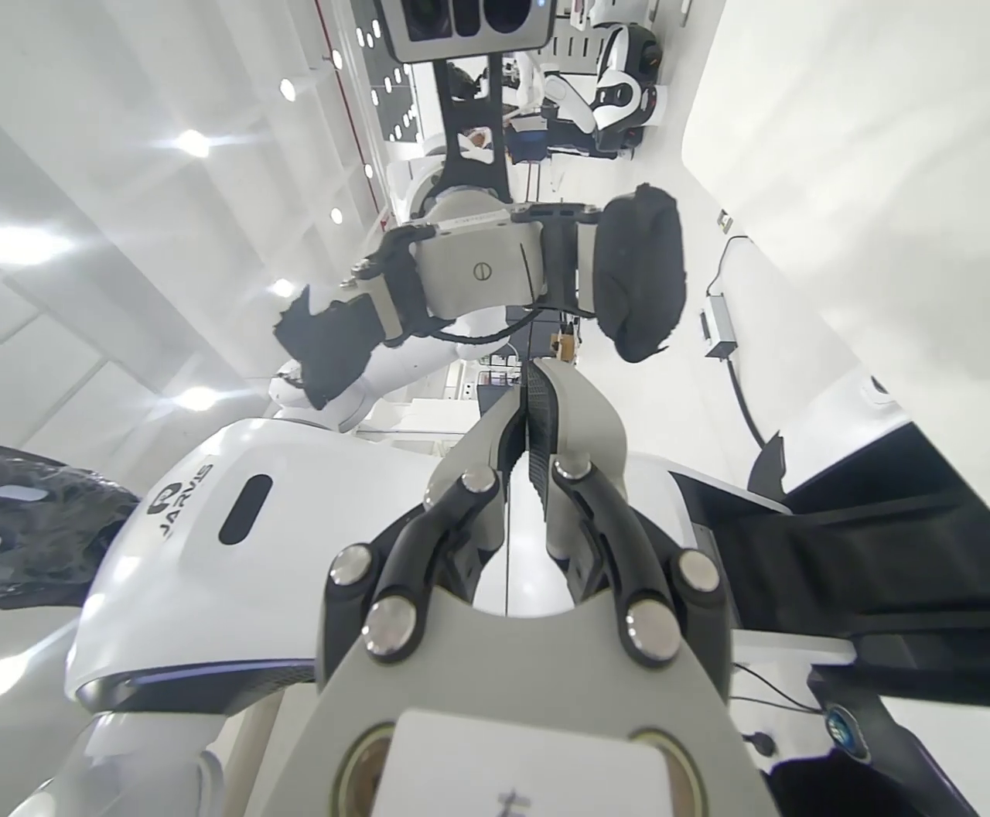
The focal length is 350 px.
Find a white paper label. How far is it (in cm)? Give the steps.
Position in the image: (448, 764)
Edges: (386, 763), (664, 763)
Size in pixels = 664 - 386 = 278 px
Physical size ≈ 3.7 cm
Depth = focal length · physical size / size in pixels = 350 · 3.7 / 278 = 4.7 cm
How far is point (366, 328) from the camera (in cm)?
13.0
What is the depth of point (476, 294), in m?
0.163
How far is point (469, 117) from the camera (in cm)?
18.3
